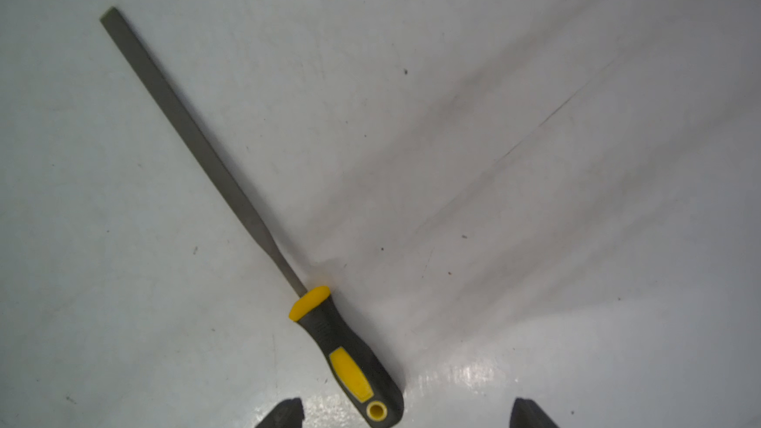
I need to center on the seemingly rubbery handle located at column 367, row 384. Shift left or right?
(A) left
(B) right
(A) left
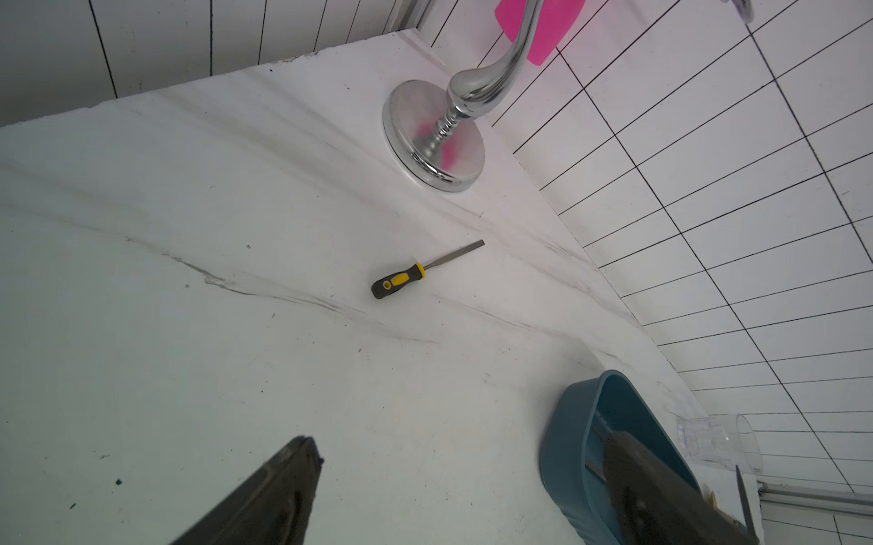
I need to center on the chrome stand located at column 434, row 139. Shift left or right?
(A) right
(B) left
(B) left
